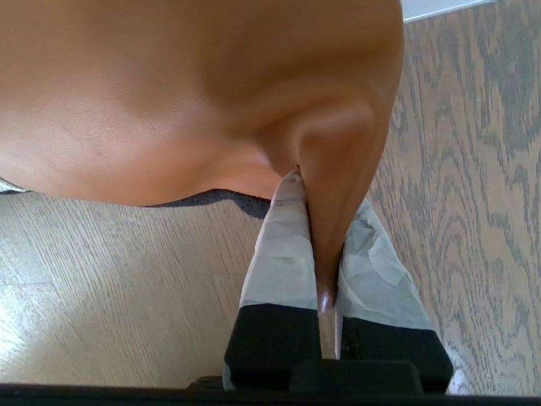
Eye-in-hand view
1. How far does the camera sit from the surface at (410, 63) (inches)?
It's about 11.1 inches away.
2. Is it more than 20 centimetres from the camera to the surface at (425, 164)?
yes
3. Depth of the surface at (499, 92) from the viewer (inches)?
I'd estimate 10.7 inches.
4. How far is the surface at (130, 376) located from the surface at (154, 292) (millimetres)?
roughly 175 millimetres
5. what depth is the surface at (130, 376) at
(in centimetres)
That's 53.6 centimetres.
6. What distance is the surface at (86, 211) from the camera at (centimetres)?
It's 43.9 centimetres away.
